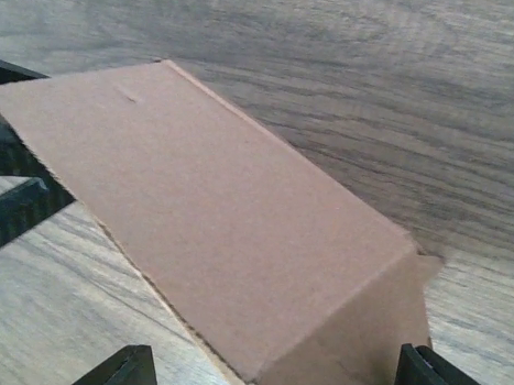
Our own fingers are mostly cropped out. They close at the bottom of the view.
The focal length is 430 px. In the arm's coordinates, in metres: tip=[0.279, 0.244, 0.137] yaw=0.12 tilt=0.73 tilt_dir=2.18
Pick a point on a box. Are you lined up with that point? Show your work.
Box: pixel (294, 283)
Where the gripper would land, going straight down: (375, 332)
Offset right in the image ≈ 0.009 m (as if seen from straight overhead; perspective puts the point's pixel left of the landing spot)
Offset up in the image ≈ 0.019 m
Image right, in the arm's axes = (cos(yaw), sin(yaw)) = (cos(0.12), sin(0.12)) = (0.993, 0.120)
Image up, in the arm's axes = (-sin(yaw), cos(yaw)) = (-0.120, 0.993)
Move = offset right × image right + offset up × image up = 0.009 × (0.993, 0.120) + 0.019 × (-0.120, 0.993) = (0.007, 0.020) m
New position = tip + move = (0.279, 0.244) + (0.007, 0.020) = (0.286, 0.264) m
Distance to move = √(0.007² + 0.020²) = 0.021 m
Lined up (within 0.02 m)? 0.021 ≥ 0.02, so no
